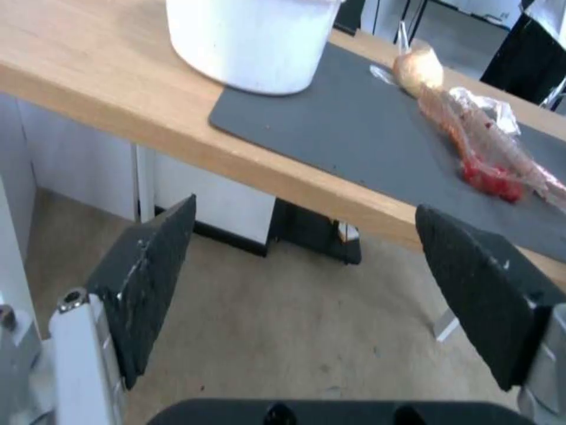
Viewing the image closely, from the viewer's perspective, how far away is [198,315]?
3.082 ft

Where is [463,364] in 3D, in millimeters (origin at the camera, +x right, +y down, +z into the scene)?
(719, 455, 1133)

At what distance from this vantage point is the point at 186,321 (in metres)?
0.914

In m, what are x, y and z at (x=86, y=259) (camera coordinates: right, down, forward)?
(-0.669, 0.120, 0.966)

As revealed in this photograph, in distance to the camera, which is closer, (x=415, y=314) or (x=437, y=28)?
(x=415, y=314)

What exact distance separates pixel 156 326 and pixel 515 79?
2.284 m

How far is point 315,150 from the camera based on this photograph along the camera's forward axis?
0.918 ft

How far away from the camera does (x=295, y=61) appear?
31.3 centimetres

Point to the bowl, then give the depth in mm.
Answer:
(254, 41), 281 mm

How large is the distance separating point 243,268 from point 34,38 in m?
0.896

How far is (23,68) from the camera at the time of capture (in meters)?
0.236

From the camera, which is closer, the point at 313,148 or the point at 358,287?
the point at 313,148

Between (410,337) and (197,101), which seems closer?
(197,101)

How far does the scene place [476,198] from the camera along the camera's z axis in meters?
0.315

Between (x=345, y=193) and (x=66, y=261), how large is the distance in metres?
1.046

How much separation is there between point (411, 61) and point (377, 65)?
78 mm

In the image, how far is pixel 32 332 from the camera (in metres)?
0.072

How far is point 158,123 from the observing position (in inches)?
9.46
